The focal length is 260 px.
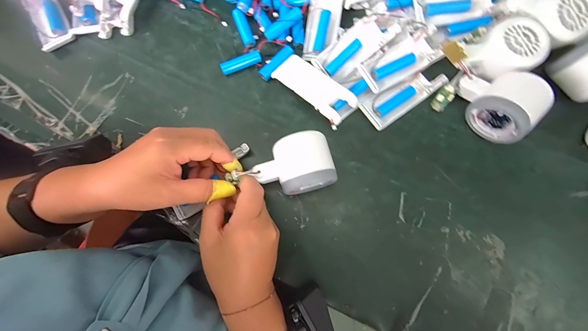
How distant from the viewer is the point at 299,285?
0.934 feet

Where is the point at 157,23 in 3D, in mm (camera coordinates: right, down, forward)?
(-186, -194, 360)

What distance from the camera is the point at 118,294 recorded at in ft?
0.776

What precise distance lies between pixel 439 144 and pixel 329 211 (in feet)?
0.503

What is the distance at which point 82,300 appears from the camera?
21.8cm

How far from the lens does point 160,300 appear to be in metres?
0.250

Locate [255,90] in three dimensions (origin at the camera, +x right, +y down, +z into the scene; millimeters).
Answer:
(-48, -95, 334)

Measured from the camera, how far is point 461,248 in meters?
0.289

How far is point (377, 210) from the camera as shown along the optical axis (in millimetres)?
300

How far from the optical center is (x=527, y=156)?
1.001 ft

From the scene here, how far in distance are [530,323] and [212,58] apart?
1.525 ft

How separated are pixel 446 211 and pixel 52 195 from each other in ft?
1.294

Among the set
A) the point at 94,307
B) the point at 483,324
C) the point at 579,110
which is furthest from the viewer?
the point at 579,110

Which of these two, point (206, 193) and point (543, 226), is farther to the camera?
point (543, 226)

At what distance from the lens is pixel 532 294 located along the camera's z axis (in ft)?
0.900

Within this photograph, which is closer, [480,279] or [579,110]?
[480,279]

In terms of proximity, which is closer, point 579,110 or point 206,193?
point 206,193

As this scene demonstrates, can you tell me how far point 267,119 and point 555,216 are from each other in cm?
33.9

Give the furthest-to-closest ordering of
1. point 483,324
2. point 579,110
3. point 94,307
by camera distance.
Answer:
point 579,110 > point 483,324 > point 94,307

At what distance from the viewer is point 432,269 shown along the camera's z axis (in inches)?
11.22

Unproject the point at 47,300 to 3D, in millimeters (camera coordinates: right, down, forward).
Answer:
(-192, 105, 206)

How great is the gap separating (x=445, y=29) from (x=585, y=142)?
0.204 m

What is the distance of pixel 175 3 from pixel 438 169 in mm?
402
